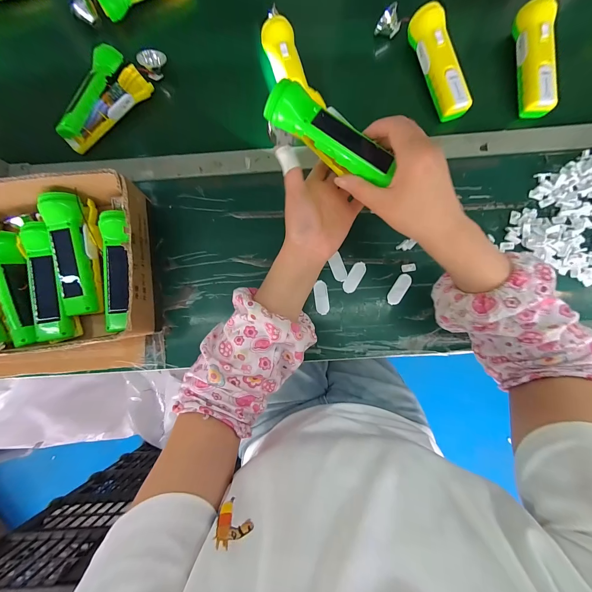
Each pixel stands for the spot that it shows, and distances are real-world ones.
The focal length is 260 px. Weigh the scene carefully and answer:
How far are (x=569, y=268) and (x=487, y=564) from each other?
0.423 meters

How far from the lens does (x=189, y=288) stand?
0.397 m

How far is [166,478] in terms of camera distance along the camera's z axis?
25.0 cm

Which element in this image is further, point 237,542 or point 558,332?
point 558,332

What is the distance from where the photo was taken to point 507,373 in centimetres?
31.9

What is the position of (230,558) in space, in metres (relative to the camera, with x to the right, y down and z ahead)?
(-0.044, 0.177, 0.178)

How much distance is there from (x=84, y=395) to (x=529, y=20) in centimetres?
126.4

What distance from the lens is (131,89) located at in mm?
428

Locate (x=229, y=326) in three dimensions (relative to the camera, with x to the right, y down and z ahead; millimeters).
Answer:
(-80, 37, 318)

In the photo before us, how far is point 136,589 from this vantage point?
0.514 ft

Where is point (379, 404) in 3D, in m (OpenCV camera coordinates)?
(0.144, 0.187, 0.454)

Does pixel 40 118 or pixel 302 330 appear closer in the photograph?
pixel 302 330

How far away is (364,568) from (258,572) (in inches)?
2.71

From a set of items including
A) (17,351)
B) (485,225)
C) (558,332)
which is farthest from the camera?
(485,225)

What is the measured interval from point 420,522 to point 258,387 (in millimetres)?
196

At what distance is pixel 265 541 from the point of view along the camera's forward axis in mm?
190

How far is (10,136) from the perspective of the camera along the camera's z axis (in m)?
0.558

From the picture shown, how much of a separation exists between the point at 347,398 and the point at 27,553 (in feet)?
2.321

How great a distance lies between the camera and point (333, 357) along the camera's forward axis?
39.0 cm

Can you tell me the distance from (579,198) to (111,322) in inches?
27.14

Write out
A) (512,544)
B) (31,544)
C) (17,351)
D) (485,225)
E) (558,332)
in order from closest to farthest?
(512,544) < (558,332) < (17,351) < (485,225) < (31,544)

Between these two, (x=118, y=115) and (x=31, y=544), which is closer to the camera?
(x=118, y=115)

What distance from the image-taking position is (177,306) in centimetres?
39.6
